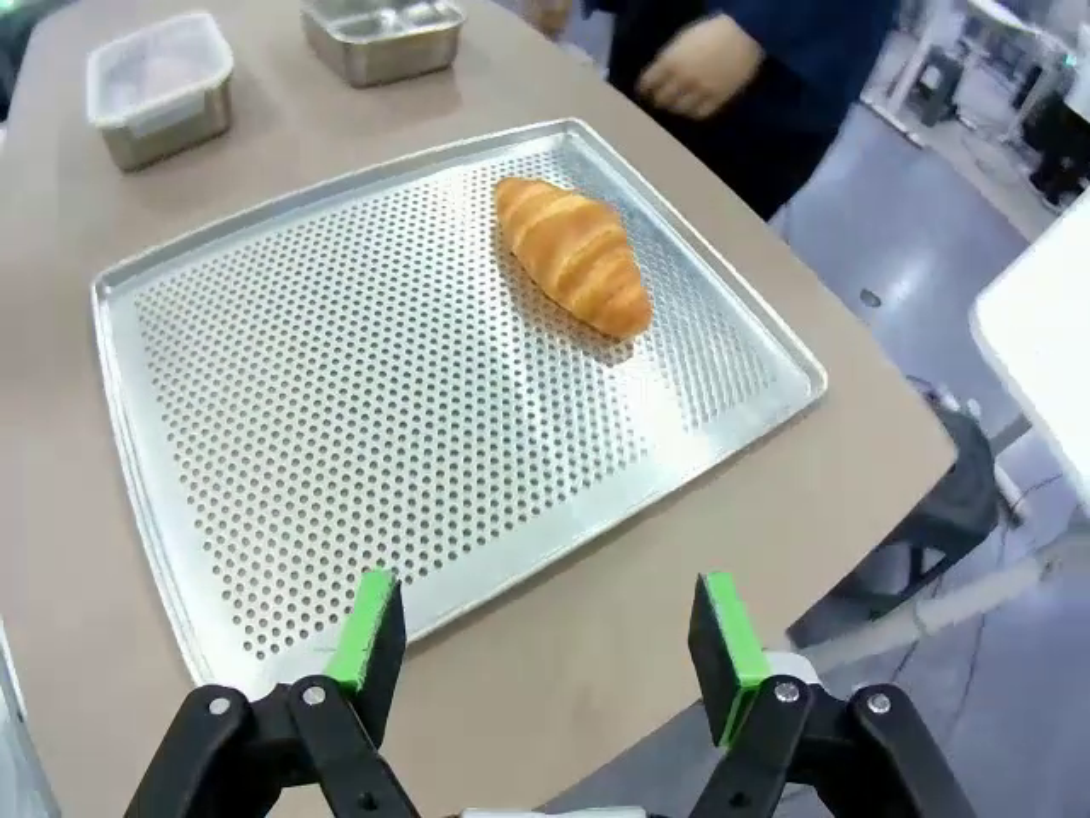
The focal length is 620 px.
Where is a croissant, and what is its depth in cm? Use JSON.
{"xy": [562, 234], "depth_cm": 35.7}
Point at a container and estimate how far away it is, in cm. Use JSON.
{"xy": [372, 41], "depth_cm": 44.2}
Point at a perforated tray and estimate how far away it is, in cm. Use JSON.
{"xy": [346, 391], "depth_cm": 33.2}
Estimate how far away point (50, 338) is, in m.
0.316
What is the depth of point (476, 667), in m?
0.273
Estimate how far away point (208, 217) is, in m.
0.386
